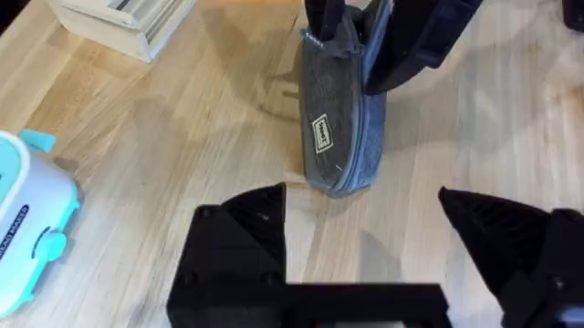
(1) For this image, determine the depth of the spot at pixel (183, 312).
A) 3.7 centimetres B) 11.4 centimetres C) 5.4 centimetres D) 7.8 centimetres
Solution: B) 11.4 centimetres
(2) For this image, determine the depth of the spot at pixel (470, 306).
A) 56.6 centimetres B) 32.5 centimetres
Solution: B) 32.5 centimetres
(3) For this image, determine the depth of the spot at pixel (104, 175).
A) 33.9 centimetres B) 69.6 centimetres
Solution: A) 33.9 centimetres
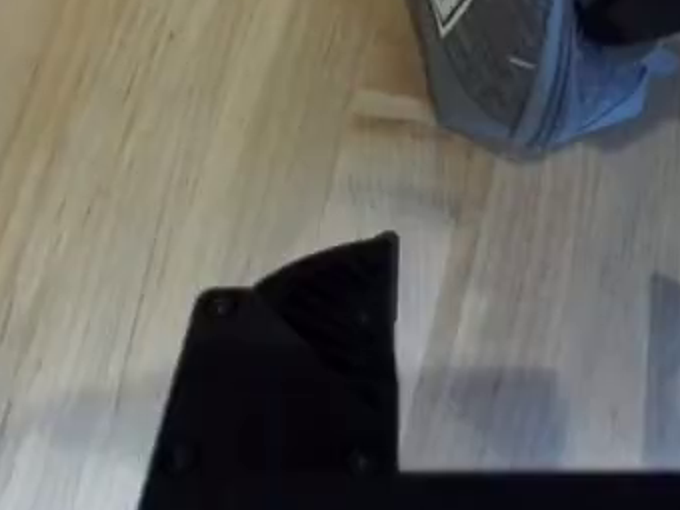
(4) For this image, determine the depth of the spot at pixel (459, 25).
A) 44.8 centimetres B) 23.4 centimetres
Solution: B) 23.4 centimetres
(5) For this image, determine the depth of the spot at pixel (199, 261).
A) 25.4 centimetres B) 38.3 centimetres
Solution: A) 25.4 centimetres
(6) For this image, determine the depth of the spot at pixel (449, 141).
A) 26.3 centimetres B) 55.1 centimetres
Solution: A) 26.3 centimetres
